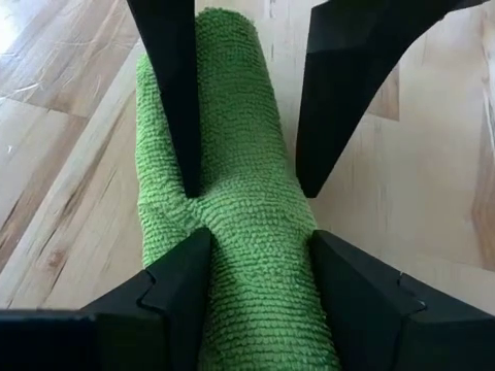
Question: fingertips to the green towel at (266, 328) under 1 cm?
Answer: No.

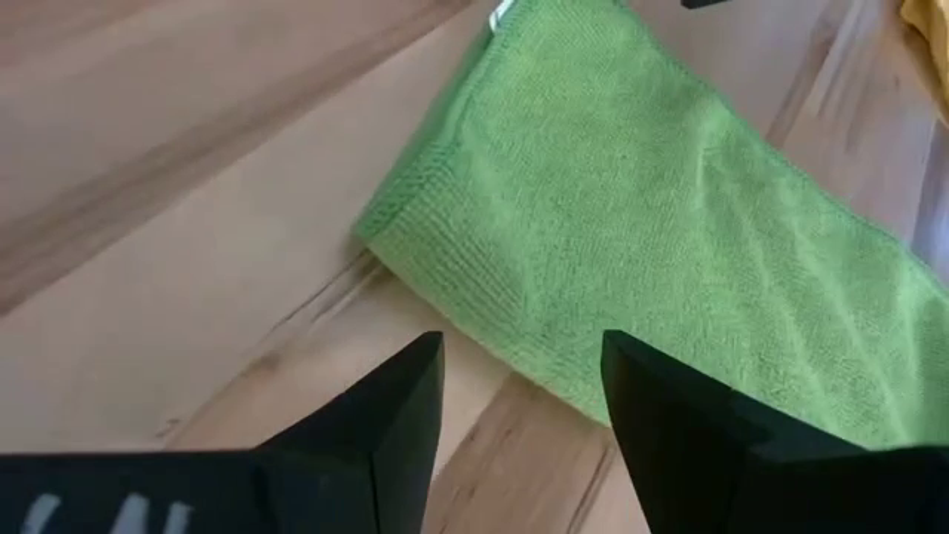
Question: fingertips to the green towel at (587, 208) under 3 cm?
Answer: No.

